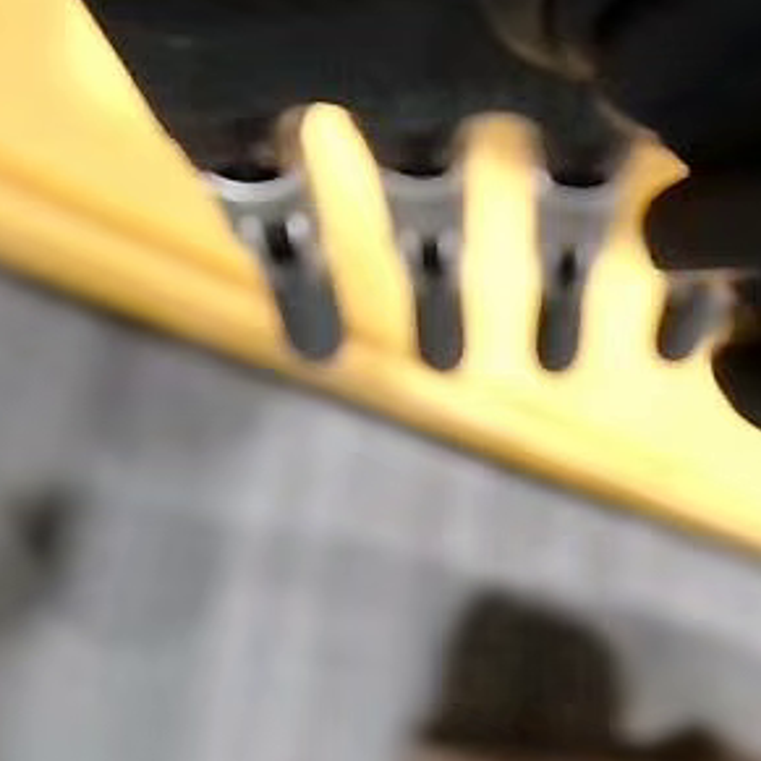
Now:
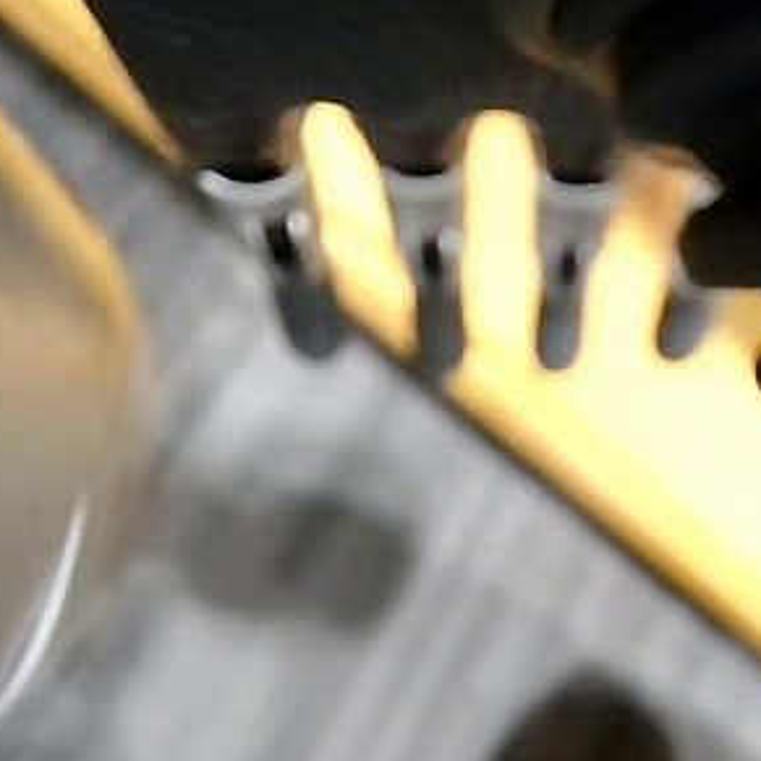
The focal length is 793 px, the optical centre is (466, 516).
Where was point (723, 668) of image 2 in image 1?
[637, 545]
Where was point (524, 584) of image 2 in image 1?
[386, 531]
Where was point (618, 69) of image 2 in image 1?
on the gripper
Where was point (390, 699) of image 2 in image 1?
[268, 707]
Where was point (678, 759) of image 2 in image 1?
[618, 658]
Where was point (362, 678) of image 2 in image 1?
[225, 696]
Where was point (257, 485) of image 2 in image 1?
[11, 522]
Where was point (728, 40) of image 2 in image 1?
on the gripper
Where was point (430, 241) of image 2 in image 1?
on the gripper
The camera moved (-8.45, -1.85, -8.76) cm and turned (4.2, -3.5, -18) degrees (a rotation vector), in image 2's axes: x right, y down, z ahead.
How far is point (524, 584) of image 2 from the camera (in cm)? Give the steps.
Match in image 1: (386, 531)
Lens distortion: small
Corrected for the turn = (386, 531) rotated by (-4.2, 3.5, 18) degrees = (424, 570)
Disparity in x = 424 - 524 = -100 px
Pixels from centre = 424 - 466 = -42 px
Depth = (focal length * move right - pixels from centre * move ahead) / disparity = (793 * (-8.45) - (-42) * (-8.76)) / (-100) = (-6700.85 - 367.92) / (-100) = -7068.77 / (-100) = 70.7 cm
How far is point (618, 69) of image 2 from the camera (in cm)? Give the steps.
Match in image 1: it moves with the camera, so can't triangulate
Estimated depth ≈ 6.3 cm
